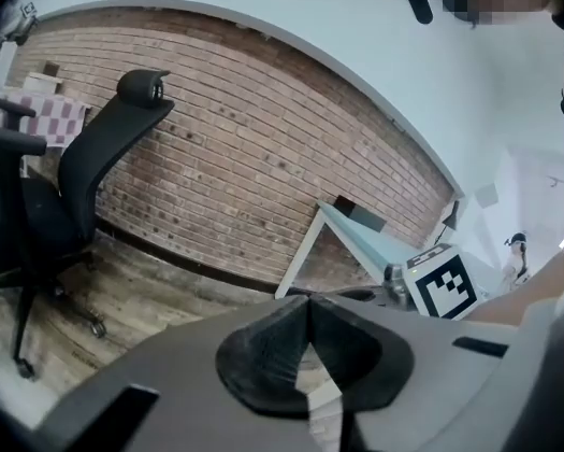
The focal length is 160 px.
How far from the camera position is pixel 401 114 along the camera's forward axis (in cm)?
63.1

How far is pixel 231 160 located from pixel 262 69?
500 mm

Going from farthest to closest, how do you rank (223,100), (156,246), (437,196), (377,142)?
(437,196), (156,246), (377,142), (223,100)

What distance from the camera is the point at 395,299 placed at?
0.137m

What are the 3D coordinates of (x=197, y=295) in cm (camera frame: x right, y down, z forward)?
(-49.6, 40.0, 87.5)

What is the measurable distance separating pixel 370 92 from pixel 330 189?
1.957ft

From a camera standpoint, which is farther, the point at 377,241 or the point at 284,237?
the point at 284,237

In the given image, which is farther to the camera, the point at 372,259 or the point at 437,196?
the point at 437,196

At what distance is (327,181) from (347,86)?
0.566 m

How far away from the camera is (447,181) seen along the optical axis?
0.966 metres

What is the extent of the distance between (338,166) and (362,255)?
58.8 cm

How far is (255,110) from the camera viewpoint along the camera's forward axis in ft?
2.301

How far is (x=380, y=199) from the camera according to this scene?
3.169 feet

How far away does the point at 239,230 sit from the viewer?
945 mm

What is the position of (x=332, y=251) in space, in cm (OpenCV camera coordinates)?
(34.6, 17.9, 108.1)

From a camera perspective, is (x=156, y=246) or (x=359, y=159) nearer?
(x=359, y=159)

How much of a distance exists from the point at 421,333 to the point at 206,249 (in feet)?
3.487

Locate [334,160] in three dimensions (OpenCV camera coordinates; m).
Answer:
(0.292, -0.369, 0.840)

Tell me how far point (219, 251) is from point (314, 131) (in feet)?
2.882

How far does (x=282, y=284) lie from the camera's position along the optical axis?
1097mm

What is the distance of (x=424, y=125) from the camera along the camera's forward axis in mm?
651

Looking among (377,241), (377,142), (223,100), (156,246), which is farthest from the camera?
(156,246)

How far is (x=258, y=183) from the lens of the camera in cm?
85.2
